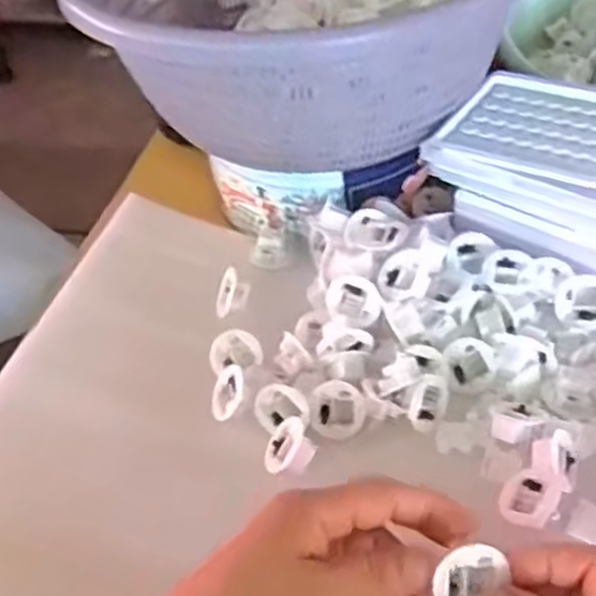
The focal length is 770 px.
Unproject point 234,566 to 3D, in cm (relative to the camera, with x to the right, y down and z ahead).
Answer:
(-2.5, 10.4, 29.0)

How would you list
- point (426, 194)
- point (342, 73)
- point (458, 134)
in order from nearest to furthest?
1. point (342, 73)
2. point (458, 134)
3. point (426, 194)

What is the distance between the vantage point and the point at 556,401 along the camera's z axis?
41.8 cm

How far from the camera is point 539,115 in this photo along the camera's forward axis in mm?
477

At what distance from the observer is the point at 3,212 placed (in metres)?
1.65

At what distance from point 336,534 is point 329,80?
9.51 inches

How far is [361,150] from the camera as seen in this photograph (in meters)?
0.48

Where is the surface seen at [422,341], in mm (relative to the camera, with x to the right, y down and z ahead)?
(75, 26, 452)

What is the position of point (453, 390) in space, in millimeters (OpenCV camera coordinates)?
(92, 54, 439)

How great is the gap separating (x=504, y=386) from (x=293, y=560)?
187 mm

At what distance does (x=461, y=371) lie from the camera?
1.464ft

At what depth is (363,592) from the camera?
301mm

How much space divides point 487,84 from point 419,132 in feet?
0.21

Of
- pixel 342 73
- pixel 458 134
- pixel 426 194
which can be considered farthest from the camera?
pixel 426 194

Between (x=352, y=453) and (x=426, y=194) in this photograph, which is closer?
(x=352, y=453)

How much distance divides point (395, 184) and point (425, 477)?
21.6 centimetres

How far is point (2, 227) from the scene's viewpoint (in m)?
1.64

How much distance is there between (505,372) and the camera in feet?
1.40

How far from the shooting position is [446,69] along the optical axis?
455 mm

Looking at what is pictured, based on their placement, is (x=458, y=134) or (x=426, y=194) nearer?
(x=458, y=134)

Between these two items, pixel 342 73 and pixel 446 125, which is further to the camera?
pixel 446 125

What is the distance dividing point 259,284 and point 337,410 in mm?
147

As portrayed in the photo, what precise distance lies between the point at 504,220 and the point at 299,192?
0.14 m
